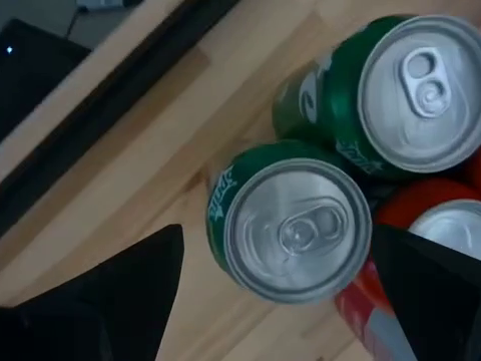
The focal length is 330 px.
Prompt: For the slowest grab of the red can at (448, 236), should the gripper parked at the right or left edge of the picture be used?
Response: left

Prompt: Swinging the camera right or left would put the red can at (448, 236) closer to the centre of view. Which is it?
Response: right

